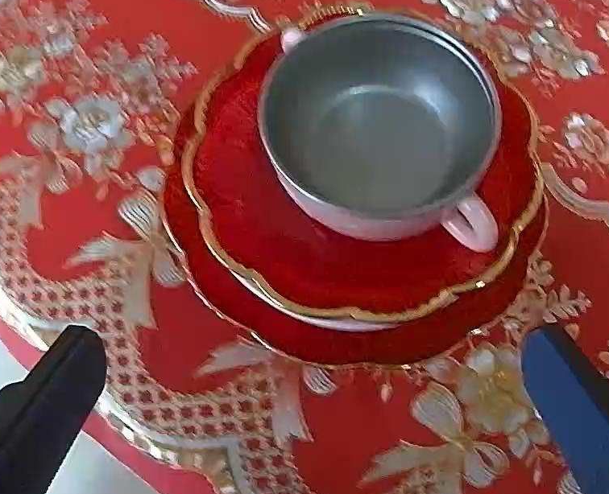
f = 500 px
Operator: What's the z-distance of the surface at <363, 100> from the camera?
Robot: I'd say 24.1 cm.
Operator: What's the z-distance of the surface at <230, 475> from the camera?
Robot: I'd say 23.8 cm.
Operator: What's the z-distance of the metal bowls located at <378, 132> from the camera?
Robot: I'd say 23.4 cm.
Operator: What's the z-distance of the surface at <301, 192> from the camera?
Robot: I'd say 19.1 cm.
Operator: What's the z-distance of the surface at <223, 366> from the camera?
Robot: I'd say 26.1 cm.
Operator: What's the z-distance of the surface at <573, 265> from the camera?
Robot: I'd say 28.6 cm.
